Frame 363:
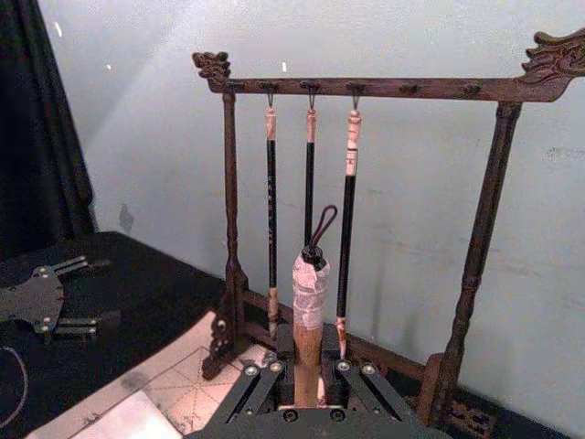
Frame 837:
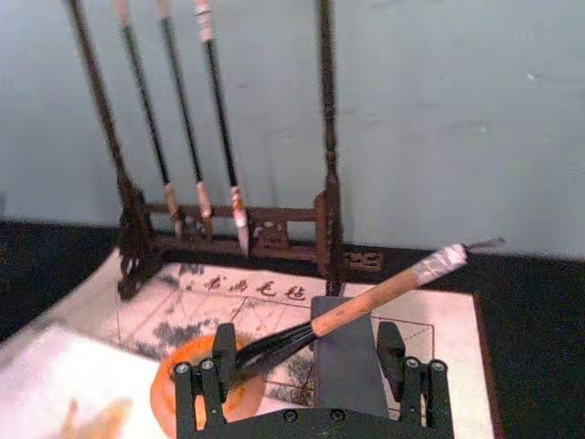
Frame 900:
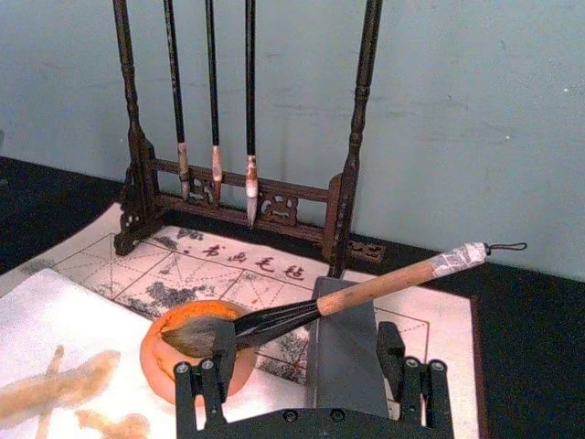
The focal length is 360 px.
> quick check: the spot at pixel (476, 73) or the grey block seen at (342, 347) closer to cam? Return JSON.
{"value": "grey block seen at (342, 347)"}
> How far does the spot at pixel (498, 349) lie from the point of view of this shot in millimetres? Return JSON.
{"value_mm": 326}
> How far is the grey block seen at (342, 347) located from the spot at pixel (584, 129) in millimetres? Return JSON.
{"value_mm": 341}
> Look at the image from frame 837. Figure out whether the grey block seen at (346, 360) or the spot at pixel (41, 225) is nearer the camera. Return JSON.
{"value": "grey block seen at (346, 360)"}
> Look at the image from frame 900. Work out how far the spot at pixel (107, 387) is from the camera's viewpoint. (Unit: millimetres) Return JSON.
{"value_mm": 277}
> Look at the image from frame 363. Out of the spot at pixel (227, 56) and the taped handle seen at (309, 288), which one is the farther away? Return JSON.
{"value": "spot at pixel (227, 56)"}
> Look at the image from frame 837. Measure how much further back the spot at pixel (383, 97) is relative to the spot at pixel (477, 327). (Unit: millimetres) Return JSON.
{"value_mm": 75}
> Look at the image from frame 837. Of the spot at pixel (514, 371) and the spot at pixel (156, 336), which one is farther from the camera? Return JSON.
{"value": "spot at pixel (156, 336)"}
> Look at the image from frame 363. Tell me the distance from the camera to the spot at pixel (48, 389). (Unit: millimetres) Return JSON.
{"value_mm": 430}
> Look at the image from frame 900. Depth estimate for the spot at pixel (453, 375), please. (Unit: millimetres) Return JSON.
{"value_mm": 297}
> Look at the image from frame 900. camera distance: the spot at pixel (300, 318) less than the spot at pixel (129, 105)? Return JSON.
{"value": true}
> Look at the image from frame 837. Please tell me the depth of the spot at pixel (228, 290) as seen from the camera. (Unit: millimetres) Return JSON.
{"value_mm": 439}
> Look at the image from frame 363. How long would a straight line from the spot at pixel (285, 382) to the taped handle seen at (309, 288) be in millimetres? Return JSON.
{"value_mm": 38}
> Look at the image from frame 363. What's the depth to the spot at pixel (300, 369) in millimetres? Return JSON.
{"value_mm": 152}
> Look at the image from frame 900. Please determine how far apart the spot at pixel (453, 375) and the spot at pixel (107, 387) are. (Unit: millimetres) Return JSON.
{"value_mm": 279}
